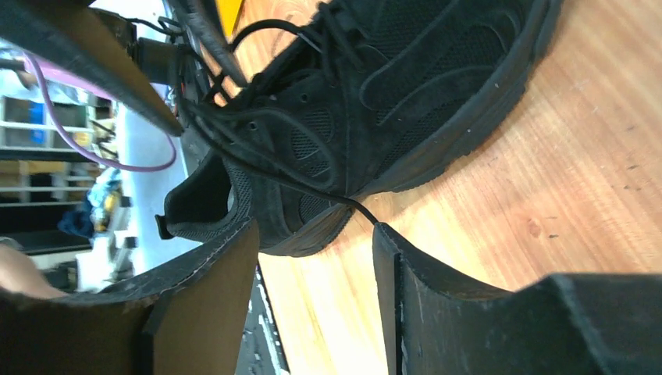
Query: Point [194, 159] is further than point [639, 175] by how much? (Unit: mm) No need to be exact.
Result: 363mm.
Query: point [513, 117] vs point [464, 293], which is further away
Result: Point [513, 117].
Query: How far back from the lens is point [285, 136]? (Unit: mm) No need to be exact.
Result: 171mm.
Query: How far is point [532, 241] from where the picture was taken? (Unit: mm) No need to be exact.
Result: 163mm.
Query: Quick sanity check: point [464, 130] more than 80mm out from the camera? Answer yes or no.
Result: Yes.
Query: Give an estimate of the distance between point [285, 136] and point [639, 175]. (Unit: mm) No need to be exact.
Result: 153mm.
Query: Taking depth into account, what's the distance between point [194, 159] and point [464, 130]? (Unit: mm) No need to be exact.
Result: 424mm.
